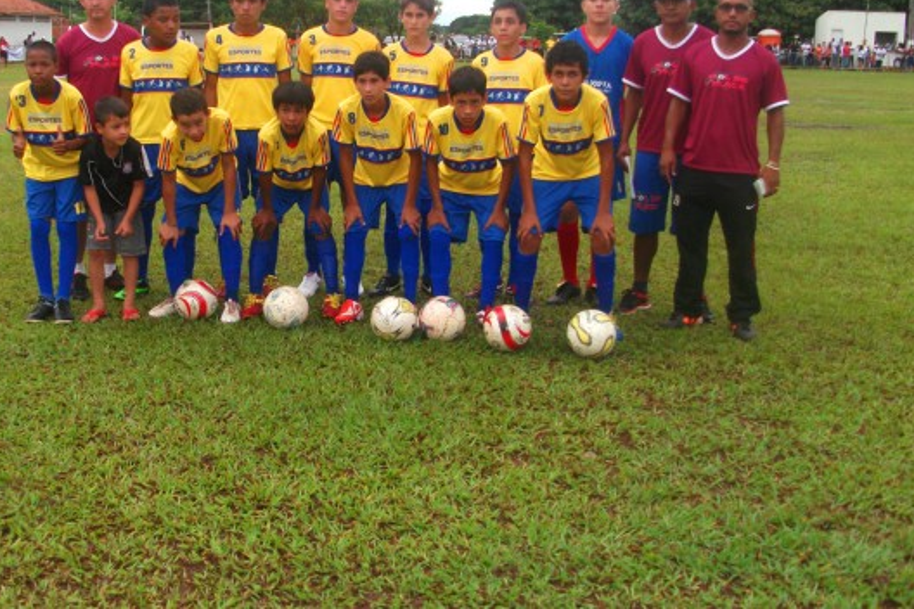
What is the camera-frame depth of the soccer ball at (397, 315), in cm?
489.5
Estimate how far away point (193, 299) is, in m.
5.254
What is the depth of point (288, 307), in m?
5.098
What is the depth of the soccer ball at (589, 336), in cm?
460.9
